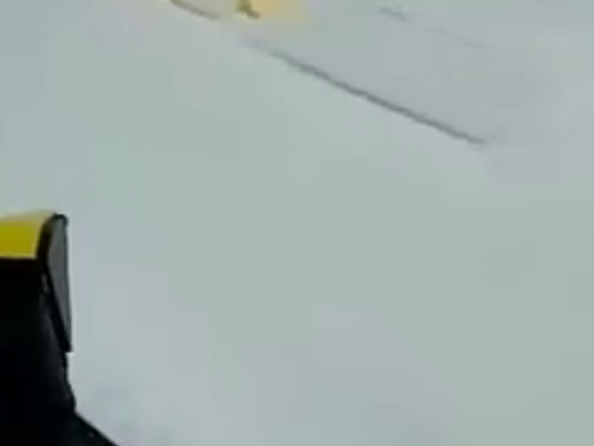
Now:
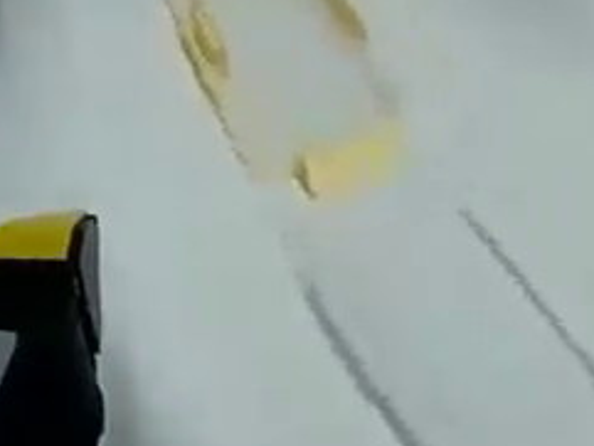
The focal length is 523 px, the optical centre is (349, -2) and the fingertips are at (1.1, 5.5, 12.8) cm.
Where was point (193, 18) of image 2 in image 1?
out of view
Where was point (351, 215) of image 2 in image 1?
[289, 18]
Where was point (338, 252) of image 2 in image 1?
[297, 43]
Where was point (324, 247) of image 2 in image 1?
[283, 43]
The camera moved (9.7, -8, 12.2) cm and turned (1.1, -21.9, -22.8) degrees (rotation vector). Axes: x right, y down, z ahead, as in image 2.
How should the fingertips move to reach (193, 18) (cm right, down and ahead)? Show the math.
Same point in image 1: out of view, so can't triangulate
Depth by eye ≈ 30.5 cm
Right of the camera ≈ -9.4 cm
Down from the camera ≈ 1.2 cm
Offset = (right, down, depth) - fingertips = (-9.4, 1.2, 30.5) - (1.1, 5.5, 12.8) = (-10.5, -4.3, 17.7) cm
Between the fingers? no
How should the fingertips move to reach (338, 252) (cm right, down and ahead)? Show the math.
Same point in image 1: (297, 43)
Lens distortion: too large to triangulate
Depth by eye ≈ 23.8 cm
Right of the camera ≈ -0.5 cm
Down from the camera ≈ 12.6 cm
Offset = (right, down, depth) - fingertips = (-0.5, 12.6, 23.8) - (1.1, 5.5, 12.8) = (-1.6, 7.1, 11.0) cm
Between the fingers? no
